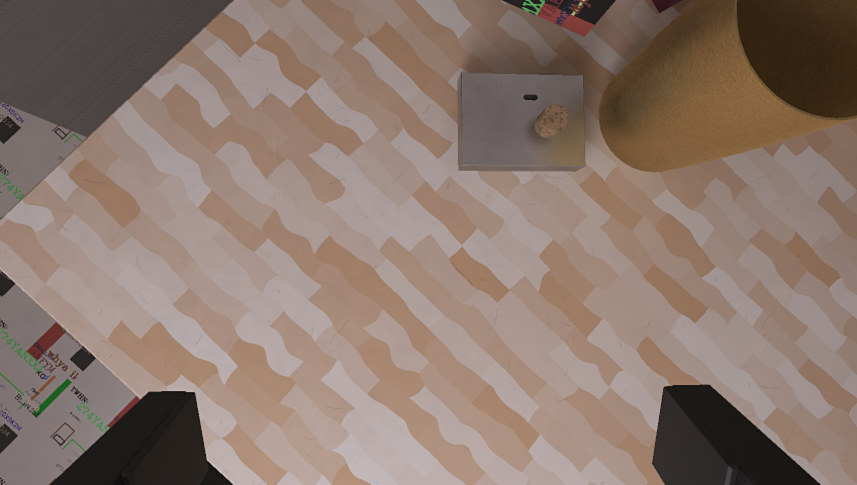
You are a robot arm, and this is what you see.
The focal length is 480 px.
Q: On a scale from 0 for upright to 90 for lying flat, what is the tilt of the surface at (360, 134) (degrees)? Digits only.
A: 90
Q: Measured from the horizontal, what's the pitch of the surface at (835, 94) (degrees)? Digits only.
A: 90
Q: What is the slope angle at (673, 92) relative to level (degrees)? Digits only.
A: 89
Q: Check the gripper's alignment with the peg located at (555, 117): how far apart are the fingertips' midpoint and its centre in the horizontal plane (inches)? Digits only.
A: 6.5
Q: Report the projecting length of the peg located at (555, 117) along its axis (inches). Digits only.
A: 0.7
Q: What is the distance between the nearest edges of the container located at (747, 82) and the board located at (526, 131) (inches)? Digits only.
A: 0.7
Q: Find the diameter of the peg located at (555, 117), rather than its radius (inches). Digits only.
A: 0.7
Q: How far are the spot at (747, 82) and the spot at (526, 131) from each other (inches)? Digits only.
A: 5.7
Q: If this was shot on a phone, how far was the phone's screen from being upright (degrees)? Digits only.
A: 85
